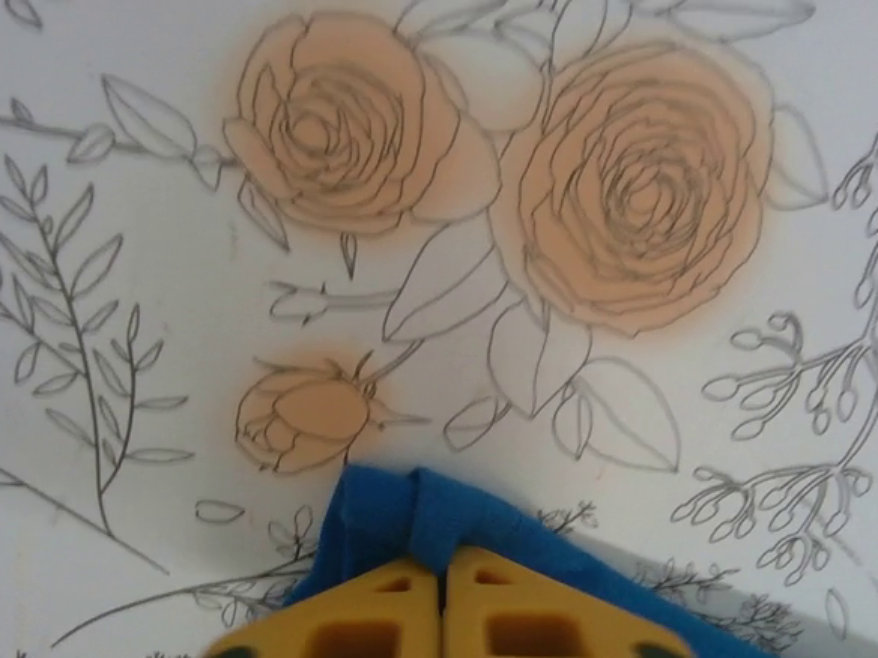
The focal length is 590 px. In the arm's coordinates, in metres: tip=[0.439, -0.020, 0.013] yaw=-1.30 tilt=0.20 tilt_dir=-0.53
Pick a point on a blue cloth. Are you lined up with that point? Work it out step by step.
Blue cloth: at (385, 517)
Spot straight below the gripper: (443, 581)
Gap right in the image: about -0.008 m
Gap up in the image: about 0.012 m
Image right, in the arm's axes = (cos(yaw), sin(yaw)) = (cos(-1.30), sin(-1.30)) = (0.267, -0.964)
Image up, in the arm's axes = (-sin(yaw), cos(yaw)) = (0.964, 0.267)
Move = gap right * image right + gap up * image up = -0.008 * (0.267, -0.964) + 0.012 * (0.964, 0.267) = (0.009, 0.011) m
Goal = tip + move = (0.439, -0.020) + (0.009, 0.011) = (0.448, -0.009) m
Length of the move = sqrt(0.009^2 + 0.011^2) = 0.014 m
Lined up (within 0.02 m)? 0.014 < 0.02, so yes
